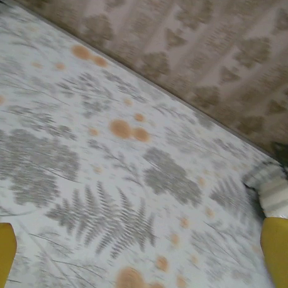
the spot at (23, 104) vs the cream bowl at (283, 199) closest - the spot at (23, 104)
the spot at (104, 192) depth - 35.3 centimeters
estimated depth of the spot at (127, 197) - 36.9 centimeters
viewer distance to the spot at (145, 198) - 38.3 centimeters
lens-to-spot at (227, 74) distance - 53.0 centimeters
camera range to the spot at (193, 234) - 39.6 centimeters
